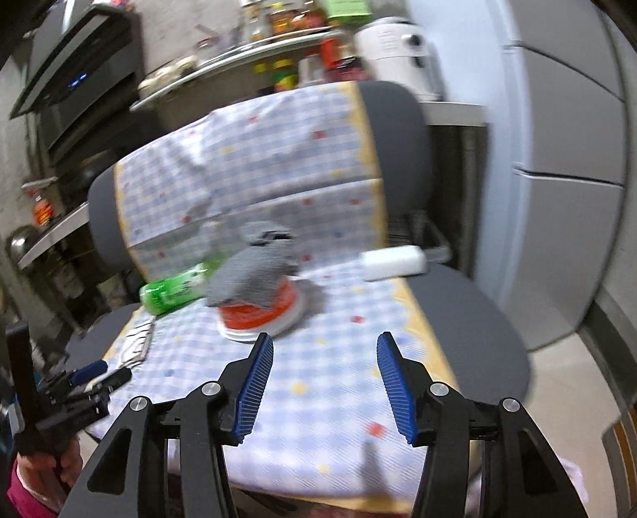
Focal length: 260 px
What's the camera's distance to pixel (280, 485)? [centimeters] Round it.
Relative to the camera, pixel (280, 485) sits at a depth of 17cm.

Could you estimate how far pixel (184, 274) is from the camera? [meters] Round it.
Relative to the camera, pixel (184, 274) sits at a depth of 0.46m.

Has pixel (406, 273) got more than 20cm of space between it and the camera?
Yes

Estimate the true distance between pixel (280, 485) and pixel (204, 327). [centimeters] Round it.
Measured in 3D, the distance from pixel (280, 485) to pixel (204, 327) is 28cm.

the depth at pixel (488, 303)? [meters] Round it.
Seen from the camera, pixel (488, 303) lies at a depth of 0.30m.

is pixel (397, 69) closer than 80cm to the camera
Yes

